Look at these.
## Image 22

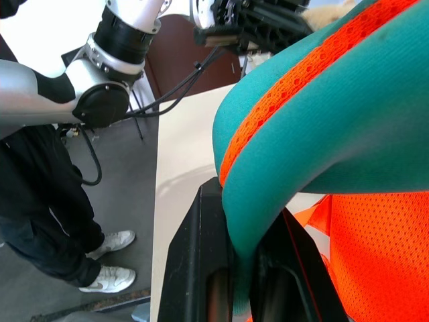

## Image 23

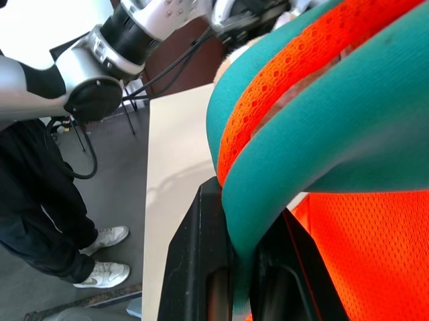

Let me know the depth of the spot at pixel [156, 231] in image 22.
Roughly 359 mm.
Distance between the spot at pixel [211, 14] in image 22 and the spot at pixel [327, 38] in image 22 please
Roughly 177 mm.
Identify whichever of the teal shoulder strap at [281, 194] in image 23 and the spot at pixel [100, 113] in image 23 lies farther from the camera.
The spot at pixel [100, 113] in image 23.
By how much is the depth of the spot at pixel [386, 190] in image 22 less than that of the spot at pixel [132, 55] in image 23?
232 mm.
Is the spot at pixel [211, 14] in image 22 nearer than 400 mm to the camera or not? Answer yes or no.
Yes.
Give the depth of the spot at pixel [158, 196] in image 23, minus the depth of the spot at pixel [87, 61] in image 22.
106 mm.
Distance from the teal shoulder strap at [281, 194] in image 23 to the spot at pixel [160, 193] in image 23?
Roughly 372 mm.
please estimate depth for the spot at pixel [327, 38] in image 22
Roughly 60 mm.
